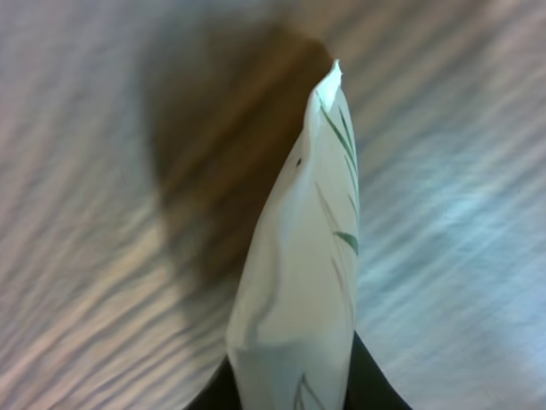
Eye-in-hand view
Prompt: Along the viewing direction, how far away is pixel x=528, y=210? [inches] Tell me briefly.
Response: In this image, the depth of pixel x=528, y=210 is roughly 4.3 inches.

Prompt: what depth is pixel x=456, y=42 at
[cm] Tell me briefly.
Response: The camera sees pixel x=456, y=42 at a depth of 8.9 centimetres.

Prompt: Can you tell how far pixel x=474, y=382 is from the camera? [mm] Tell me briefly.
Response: In this image, the depth of pixel x=474, y=382 is roughly 143 millimetres.

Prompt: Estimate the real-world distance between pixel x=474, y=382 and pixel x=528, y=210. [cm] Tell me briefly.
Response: The actual distance between pixel x=474, y=382 and pixel x=528, y=210 is close to 7.8 centimetres.

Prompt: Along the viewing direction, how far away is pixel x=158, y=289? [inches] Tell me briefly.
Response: In this image, the depth of pixel x=158, y=289 is roughly 5.0 inches.

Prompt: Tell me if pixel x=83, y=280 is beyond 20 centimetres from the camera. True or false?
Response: False

